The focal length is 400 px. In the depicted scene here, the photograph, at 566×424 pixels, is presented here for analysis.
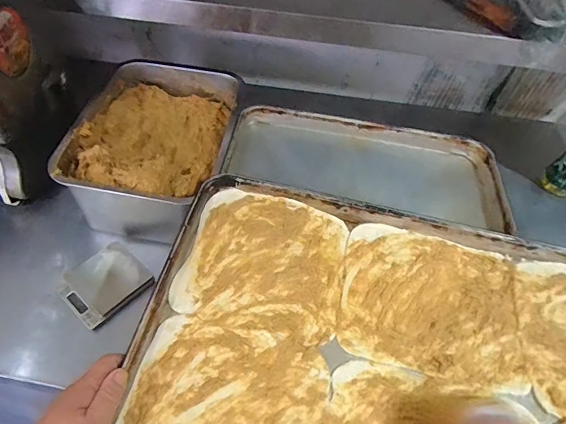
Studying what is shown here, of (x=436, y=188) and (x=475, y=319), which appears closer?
(x=475, y=319)

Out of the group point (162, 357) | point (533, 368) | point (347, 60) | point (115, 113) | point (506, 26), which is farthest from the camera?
point (347, 60)

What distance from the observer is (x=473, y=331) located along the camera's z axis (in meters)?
0.470

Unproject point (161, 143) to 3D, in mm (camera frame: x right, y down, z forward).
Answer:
(-235, -131, 743)

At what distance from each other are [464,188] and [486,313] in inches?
9.79

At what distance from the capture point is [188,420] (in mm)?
357

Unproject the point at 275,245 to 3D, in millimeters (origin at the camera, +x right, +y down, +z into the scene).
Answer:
(-12, 41, 499)

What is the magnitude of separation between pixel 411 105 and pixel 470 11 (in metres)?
0.457

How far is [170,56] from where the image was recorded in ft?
3.372

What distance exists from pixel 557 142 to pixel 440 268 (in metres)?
0.723

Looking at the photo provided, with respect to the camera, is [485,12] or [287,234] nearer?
[287,234]

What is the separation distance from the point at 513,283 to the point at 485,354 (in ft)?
0.357

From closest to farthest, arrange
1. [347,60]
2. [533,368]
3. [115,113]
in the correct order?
[533,368], [115,113], [347,60]

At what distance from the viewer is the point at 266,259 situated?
0.483 meters

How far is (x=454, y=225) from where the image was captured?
54.1cm

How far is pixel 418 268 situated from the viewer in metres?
0.508

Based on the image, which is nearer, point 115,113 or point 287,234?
point 287,234

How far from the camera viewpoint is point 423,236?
0.544 meters

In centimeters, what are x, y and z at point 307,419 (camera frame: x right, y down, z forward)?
(2.0, 19.5, 38.2)

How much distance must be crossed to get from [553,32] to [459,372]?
500 mm

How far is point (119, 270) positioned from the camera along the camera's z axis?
24.58 inches

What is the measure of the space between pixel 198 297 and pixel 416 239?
284mm

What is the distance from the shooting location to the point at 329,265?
0.495 m
